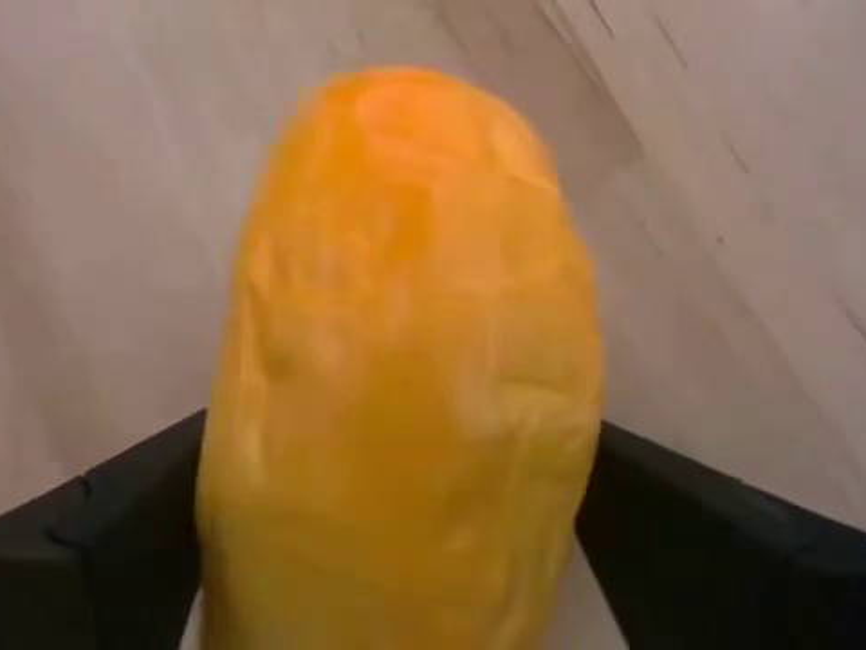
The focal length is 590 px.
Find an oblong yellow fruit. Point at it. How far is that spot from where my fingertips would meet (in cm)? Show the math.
Where the fingertips would meet: pixel (407, 429), depth ~ 10.9 cm
Oblong yellow fruit: pixel (399, 343), depth ~ 6.8 cm
Forward = object depth - fingertip depth = 6.8 - 10.9 = -4.1 cm
Right of the fingertips ~ -0.5 cm
Down from the fingertips ~ -1.7 cm
Straight-line distance = sqrt(forward**2 + right**2 + down**2) = sqrt((-4.1)**2 + (-0.5)**2 + (-1.7)**2) = 4.5 cm
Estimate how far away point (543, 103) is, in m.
0.122
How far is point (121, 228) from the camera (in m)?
0.133
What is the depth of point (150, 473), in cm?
7.6
